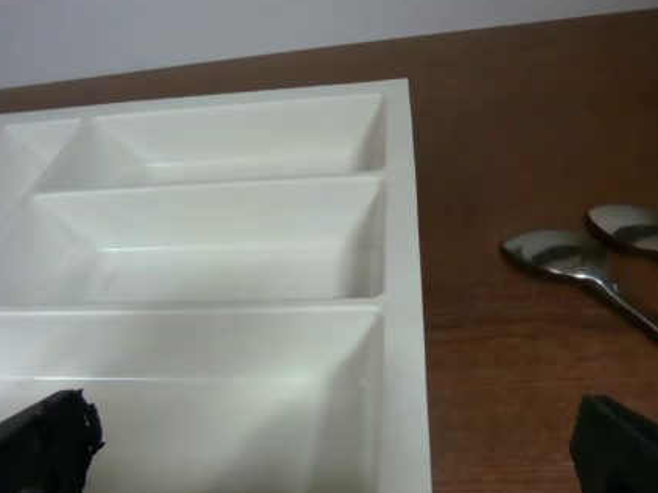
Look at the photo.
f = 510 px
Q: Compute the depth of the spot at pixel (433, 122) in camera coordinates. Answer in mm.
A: The camera is 434 mm from the spot at pixel (433, 122).
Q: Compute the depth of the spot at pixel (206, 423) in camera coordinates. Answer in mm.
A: The camera is 257 mm from the spot at pixel (206, 423).
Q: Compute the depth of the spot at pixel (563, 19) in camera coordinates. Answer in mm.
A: The camera is 555 mm from the spot at pixel (563, 19).
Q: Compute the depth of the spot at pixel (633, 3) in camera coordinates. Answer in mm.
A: The camera is 542 mm from the spot at pixel (633, 3).
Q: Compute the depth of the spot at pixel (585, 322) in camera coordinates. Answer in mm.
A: The camera is 273 mm from the spot at pixel (585, 322).
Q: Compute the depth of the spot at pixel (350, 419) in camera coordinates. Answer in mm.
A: The camera is 249 mm from the spot at pixel (350, 419).
